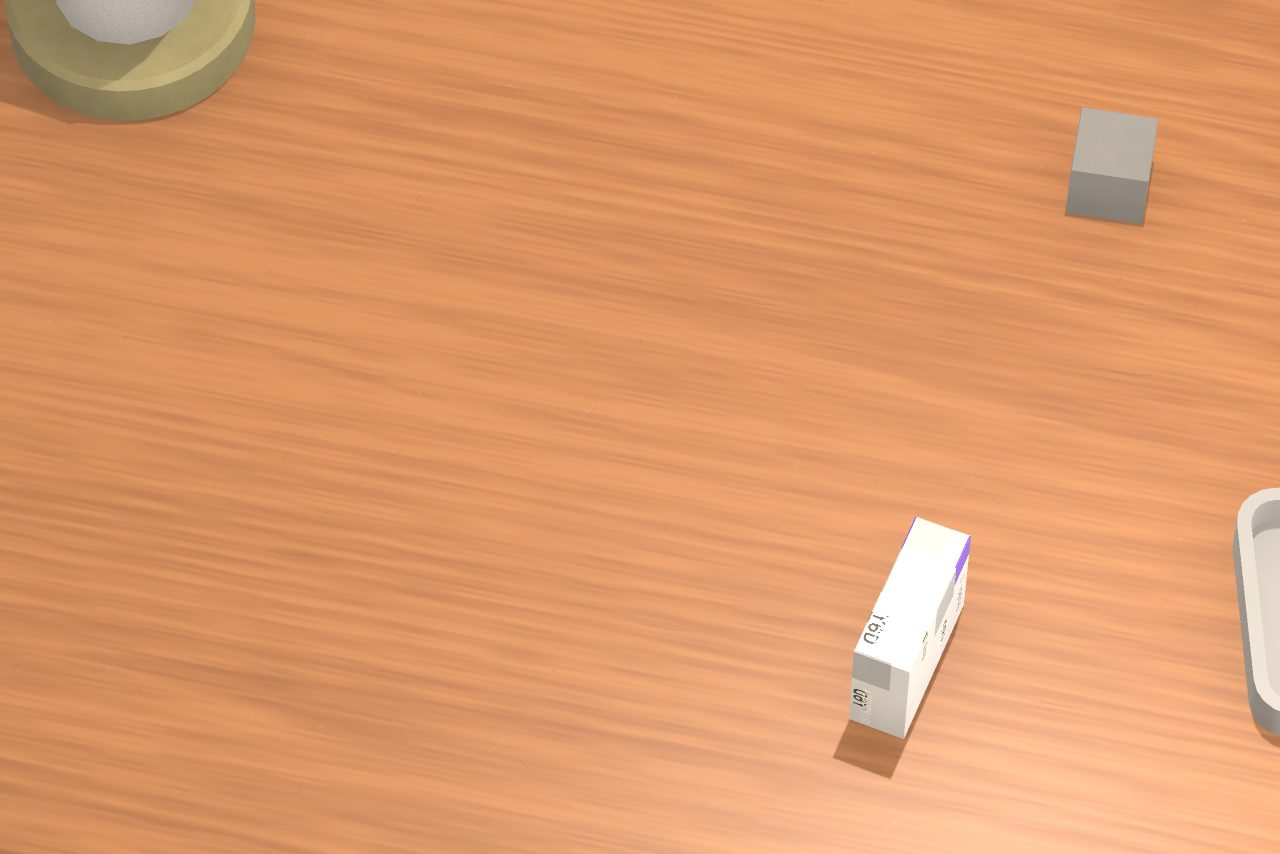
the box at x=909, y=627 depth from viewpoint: 2.42 m
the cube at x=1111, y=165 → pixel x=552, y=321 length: 0.30 m
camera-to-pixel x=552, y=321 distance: 2.59 m
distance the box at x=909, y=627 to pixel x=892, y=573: 0.03 m
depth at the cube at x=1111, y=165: 2.59 m
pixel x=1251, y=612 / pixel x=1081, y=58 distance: 0.36 m
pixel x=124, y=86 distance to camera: 2.63 m
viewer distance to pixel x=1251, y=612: 2.47 m
